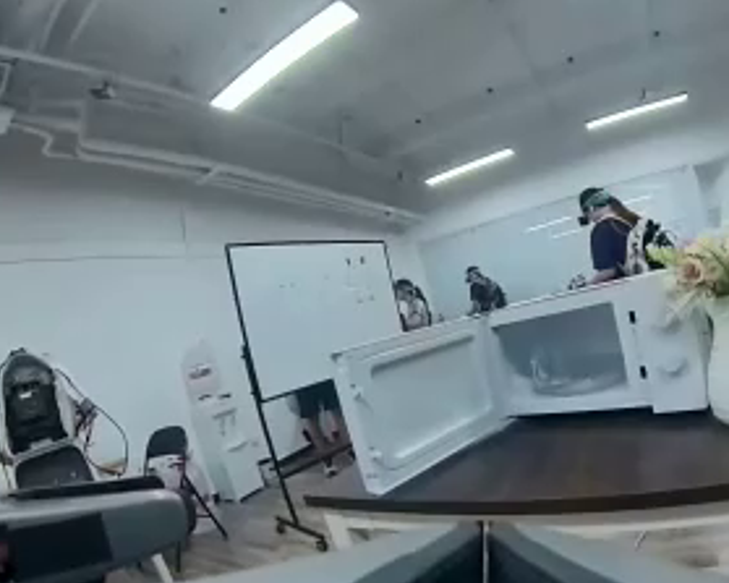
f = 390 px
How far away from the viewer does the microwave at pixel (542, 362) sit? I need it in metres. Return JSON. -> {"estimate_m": 0.782}
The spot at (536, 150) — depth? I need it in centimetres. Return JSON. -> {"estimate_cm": 540.0}
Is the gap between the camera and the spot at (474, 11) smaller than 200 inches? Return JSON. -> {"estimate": true}
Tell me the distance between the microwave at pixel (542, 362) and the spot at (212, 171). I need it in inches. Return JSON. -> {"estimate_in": 141.4}
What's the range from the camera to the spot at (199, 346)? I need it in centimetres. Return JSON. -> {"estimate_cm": 349.9}
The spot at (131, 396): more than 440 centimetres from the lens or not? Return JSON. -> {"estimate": false}
